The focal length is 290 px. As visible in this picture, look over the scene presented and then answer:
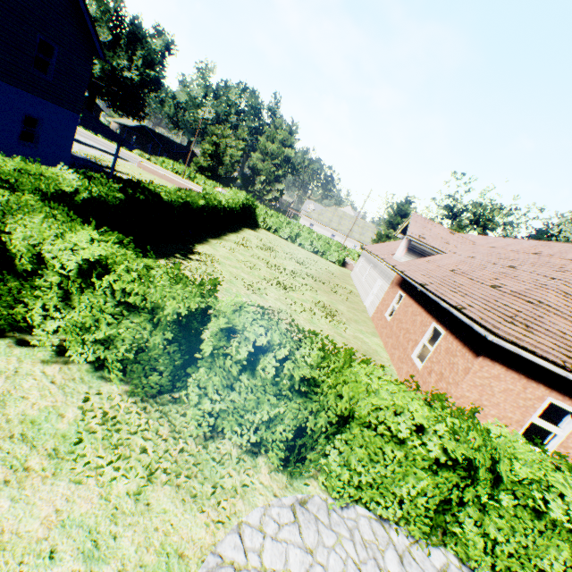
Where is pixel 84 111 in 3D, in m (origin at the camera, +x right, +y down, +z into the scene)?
(-11.80, -10.23, 16.75)

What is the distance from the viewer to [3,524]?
9.68 ft

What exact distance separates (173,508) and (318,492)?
2439 mm

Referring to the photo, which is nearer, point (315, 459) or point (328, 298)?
point (315, 459)

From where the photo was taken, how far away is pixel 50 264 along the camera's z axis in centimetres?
456

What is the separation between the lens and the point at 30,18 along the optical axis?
12.6m

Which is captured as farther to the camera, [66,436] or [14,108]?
[14,108]

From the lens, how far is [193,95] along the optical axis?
3135 inches

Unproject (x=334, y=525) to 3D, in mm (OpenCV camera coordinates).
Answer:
(768, 3772, 4512)

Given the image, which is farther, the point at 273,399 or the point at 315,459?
the point at 315,459

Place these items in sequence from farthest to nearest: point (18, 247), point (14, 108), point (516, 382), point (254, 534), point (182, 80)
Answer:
point (182, 80) > point (14, 108) > point (516, 382) > point (18, 247) > point (254, 534)

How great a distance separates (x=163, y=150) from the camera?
68375 mm

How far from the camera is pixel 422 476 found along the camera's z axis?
14.7 feet

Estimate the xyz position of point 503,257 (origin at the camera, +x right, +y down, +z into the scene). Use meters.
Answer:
(10.22, -1.32, 13.43)

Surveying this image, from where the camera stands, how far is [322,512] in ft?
15.1

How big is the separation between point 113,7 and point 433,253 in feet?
227

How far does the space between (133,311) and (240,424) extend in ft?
8.45

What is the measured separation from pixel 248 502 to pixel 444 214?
2354 inches

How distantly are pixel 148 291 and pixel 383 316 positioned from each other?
543 inches

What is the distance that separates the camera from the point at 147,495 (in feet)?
12.3

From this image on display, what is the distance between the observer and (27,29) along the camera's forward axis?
1266cm

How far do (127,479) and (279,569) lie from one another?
2287 mm

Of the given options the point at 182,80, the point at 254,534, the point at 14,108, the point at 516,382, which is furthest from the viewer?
the point at 182,80
